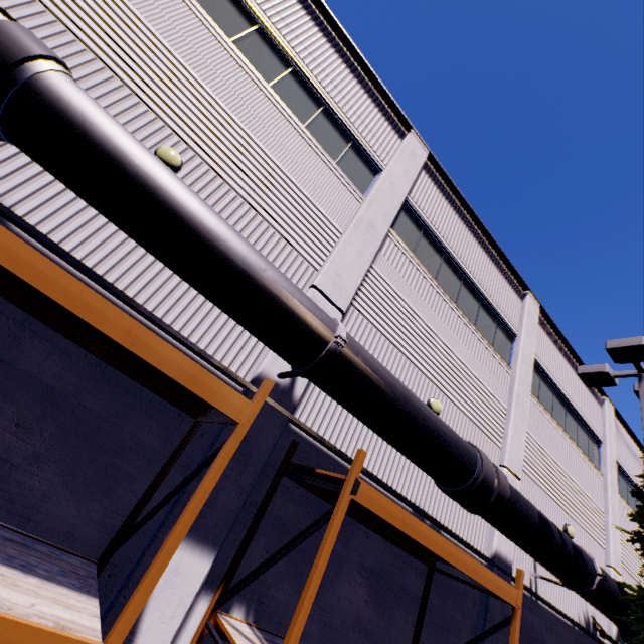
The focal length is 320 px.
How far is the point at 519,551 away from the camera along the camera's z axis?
30.6 feet

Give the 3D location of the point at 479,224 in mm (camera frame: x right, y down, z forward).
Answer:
(5915, -3647, 12094)

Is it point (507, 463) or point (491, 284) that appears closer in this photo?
point (507, 463)

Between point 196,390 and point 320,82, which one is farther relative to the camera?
point 320,82

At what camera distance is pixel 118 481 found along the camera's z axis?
4.35 meters

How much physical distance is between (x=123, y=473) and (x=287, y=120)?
7.83 metres

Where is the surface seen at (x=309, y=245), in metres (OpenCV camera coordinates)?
(-0.28, -1.73, 7.22)

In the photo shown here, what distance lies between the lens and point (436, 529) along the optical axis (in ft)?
24.9

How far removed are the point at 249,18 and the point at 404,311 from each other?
8.17m

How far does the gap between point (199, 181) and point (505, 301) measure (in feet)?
37.4

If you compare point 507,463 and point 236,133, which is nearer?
point 236,133

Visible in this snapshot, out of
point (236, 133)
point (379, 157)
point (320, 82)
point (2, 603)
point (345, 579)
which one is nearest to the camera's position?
point (2, 603)

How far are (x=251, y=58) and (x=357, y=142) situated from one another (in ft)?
10.8

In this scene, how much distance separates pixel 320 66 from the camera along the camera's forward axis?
8.84m

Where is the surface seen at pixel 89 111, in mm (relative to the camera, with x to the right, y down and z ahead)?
(-2648, -2396, 3660)

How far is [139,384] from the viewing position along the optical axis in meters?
4.73

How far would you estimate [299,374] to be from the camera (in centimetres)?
519

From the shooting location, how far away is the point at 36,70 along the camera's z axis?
341cm

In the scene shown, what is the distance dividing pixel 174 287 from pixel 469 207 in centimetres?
1075

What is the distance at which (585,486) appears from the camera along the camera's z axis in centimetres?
1286

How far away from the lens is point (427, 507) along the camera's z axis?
298 inches

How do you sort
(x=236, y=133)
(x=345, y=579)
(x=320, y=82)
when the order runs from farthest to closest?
(x=320, y=82) > (x=236, y=133) > (x=345, y=579)

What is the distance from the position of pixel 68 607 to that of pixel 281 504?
320cm
